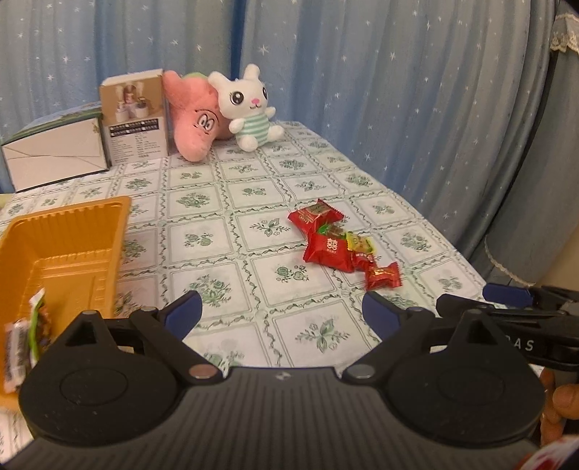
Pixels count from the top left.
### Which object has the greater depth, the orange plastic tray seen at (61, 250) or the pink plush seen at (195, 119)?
pink plush

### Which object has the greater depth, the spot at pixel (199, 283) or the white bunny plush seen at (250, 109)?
white bunny plush seen at (250, 109)

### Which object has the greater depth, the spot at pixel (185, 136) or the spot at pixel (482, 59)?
spot at pixel (482, 59)

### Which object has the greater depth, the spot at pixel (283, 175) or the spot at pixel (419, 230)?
spot at pixel (283, 175)

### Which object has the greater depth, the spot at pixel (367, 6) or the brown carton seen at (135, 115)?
spot at pixel (367, 6)

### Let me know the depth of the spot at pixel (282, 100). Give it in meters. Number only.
0.730

